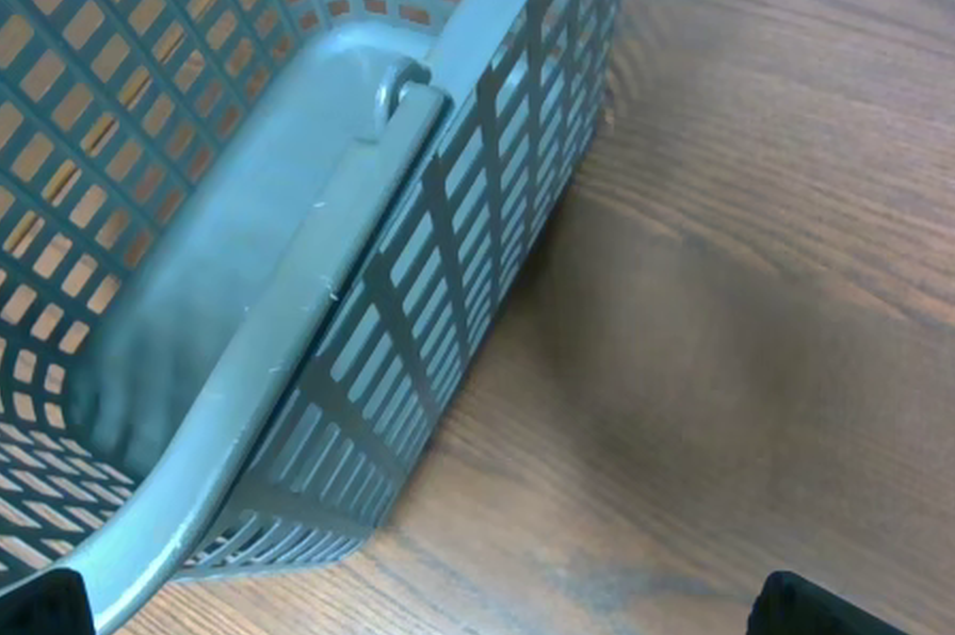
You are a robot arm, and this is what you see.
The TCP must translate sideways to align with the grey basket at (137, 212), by 178 mm to the left.
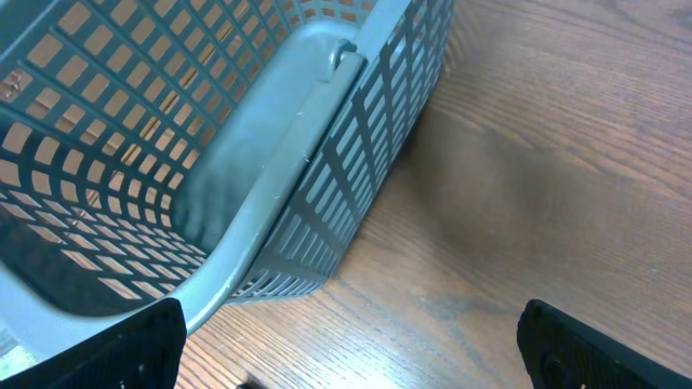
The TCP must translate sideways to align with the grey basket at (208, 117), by 178 mm to the left.
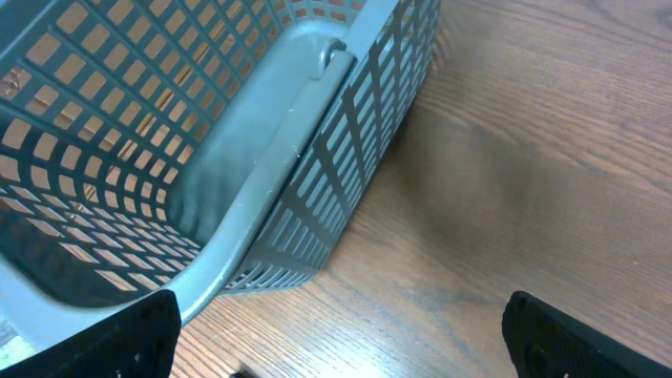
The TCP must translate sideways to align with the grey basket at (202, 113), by 178 mm to the left.
